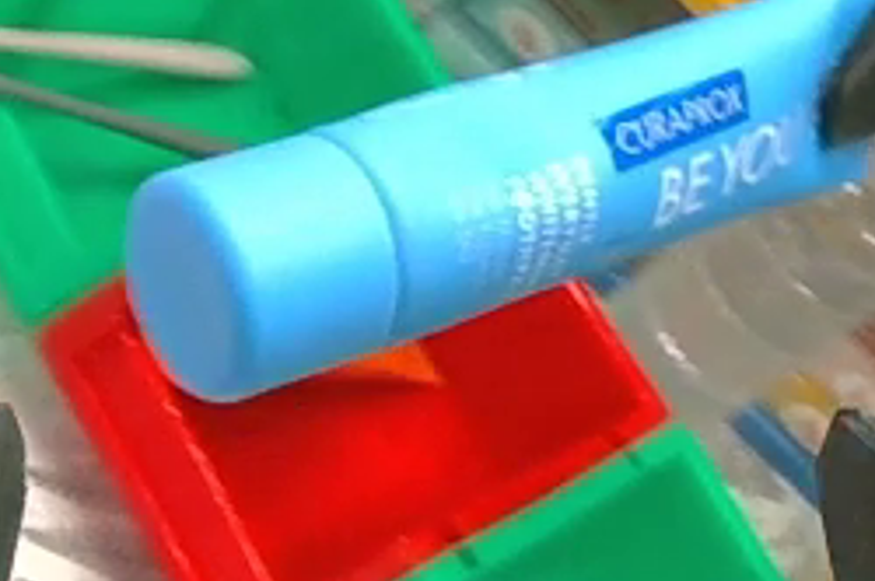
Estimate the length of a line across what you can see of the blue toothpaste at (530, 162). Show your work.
Physical size ≈ 2.9 cm
Edges: (504, 73), (565, 278)
Size in pixels = √((565 - 504)² + (278 - 73)²) = 214 px
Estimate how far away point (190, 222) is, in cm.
15.7
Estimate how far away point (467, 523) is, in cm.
40.4
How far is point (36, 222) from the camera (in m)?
0.421
